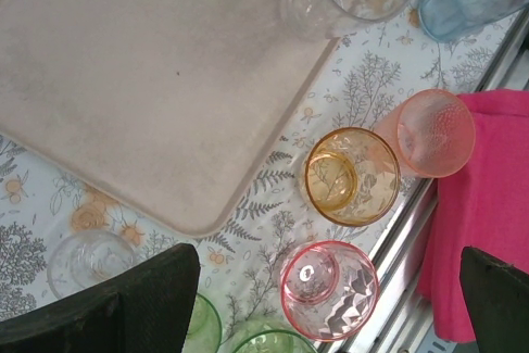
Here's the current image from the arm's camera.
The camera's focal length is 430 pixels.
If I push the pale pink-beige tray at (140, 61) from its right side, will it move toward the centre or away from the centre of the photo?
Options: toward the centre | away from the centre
away from the centre
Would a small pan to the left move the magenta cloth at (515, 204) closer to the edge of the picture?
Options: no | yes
yes
